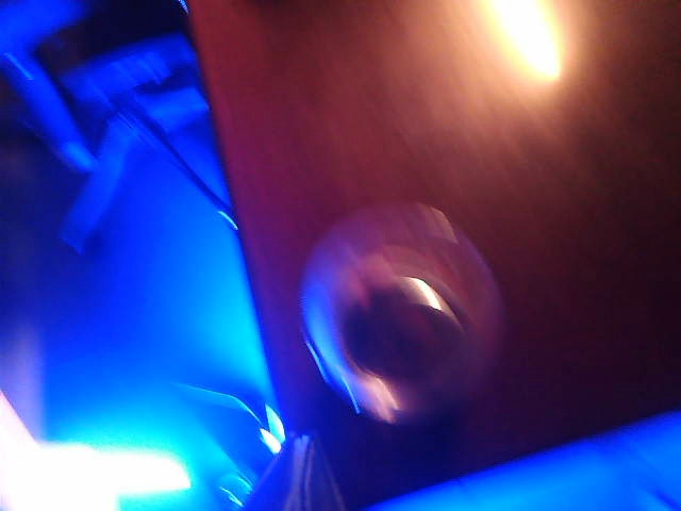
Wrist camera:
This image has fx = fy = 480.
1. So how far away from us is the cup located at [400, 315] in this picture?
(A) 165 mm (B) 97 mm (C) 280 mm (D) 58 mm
(C)
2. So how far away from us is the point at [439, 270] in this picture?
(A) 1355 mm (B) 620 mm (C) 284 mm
(C)
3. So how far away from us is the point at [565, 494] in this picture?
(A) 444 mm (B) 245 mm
(B)
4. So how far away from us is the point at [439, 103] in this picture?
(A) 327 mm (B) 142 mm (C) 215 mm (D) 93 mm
(A)
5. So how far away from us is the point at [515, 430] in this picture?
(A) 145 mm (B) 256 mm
(B)
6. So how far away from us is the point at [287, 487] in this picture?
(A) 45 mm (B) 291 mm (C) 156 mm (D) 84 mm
(D)
